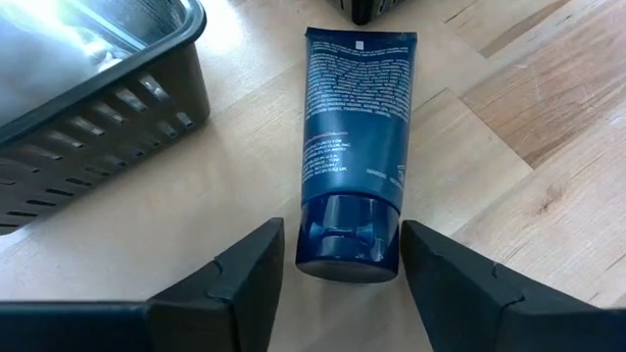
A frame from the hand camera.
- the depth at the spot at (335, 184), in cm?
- 9.2 centimeters or so.
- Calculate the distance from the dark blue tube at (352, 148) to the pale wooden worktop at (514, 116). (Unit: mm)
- Estimated: 72 millimeters.
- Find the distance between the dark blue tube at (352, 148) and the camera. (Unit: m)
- I'd estimate 0.095 meters.
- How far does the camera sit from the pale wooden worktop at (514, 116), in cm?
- Approximately 12.4 centimeters.
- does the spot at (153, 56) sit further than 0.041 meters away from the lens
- yep
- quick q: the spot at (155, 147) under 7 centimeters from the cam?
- nope
